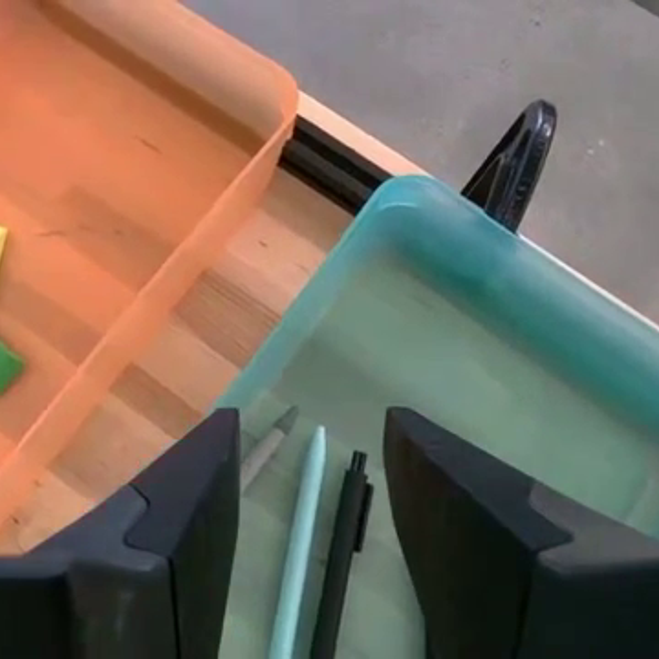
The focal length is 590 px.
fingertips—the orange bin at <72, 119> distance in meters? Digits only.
0.261
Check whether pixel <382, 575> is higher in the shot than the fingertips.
no
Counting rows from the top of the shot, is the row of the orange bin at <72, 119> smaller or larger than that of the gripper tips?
smaller
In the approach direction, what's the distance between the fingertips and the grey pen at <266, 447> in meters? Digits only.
0.138
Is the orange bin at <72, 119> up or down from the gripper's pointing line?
up
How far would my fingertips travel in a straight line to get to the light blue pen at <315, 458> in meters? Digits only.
0.165
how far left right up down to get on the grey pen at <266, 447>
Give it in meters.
0.010 left and 0.088 down
